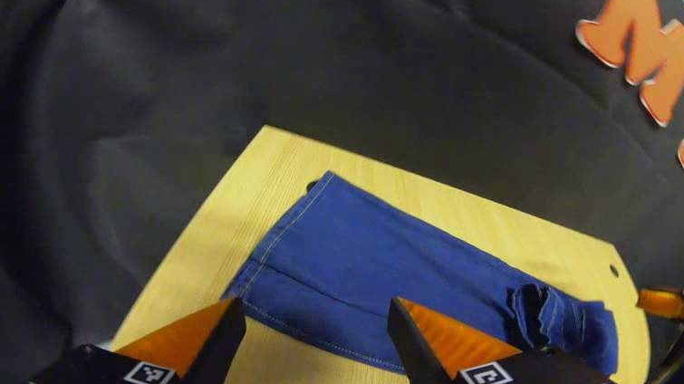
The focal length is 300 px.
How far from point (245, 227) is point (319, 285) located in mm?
124

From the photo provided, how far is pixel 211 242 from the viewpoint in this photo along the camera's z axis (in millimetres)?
313

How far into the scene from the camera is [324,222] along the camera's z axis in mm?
384

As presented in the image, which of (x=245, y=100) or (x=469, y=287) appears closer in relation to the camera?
(x=469, y=287)

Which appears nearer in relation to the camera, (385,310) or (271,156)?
(385,310)

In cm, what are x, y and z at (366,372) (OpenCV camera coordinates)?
(2.9, 20.9, 24.2)

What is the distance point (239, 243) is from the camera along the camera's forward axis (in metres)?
0.325

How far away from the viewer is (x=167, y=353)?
8.0 centimetres

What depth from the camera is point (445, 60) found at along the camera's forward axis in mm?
391

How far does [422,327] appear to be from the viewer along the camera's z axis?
0.118 m

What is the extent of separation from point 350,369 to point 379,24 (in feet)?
1.656

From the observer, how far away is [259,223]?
0.359 meters

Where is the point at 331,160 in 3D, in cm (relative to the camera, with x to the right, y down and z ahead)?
(-1.9, -6.4, 52.0)

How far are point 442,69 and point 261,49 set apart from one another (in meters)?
0.301

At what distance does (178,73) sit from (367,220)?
0.442m

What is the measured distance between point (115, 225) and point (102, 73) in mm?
395

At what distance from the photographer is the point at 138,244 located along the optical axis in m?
0.559

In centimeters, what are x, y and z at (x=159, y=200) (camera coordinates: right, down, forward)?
(-41.2, 2.6, 56.5)

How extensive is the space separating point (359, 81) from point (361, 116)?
0.244 ft

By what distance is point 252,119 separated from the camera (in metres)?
0.532
